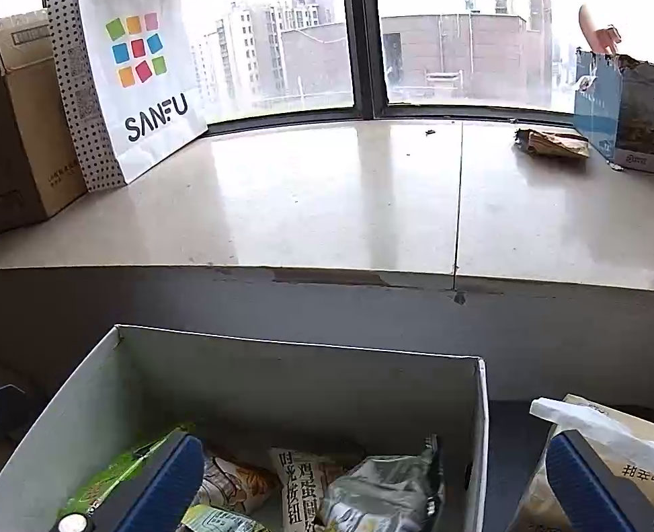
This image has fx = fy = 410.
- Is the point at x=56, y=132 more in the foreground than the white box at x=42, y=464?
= No
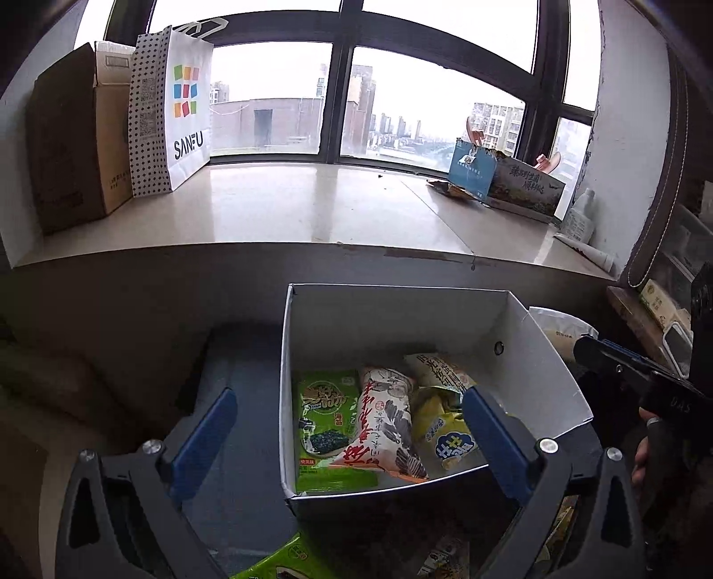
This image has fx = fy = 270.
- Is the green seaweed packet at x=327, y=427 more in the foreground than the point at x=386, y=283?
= Yes
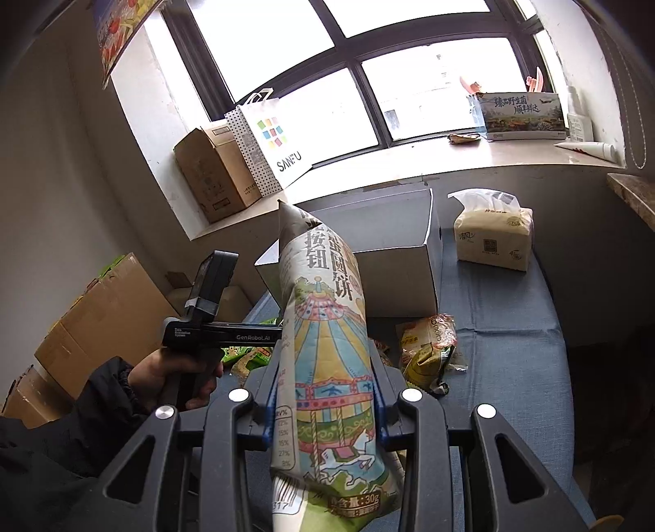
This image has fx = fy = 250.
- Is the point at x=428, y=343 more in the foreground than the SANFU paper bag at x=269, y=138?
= Yes
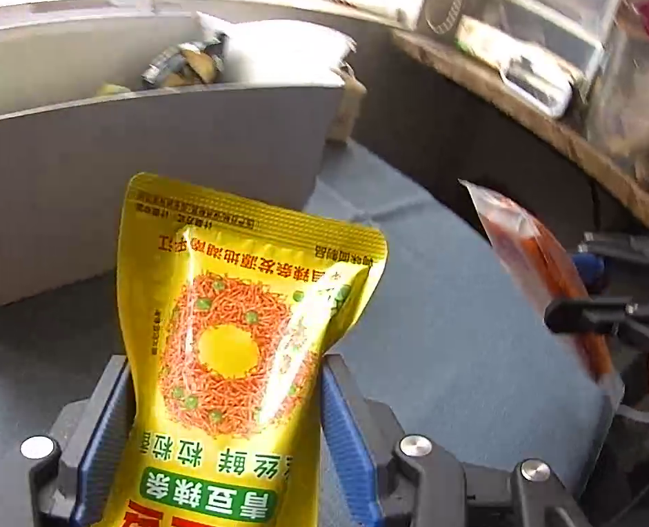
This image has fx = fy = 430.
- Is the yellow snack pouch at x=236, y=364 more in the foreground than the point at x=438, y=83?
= Yes
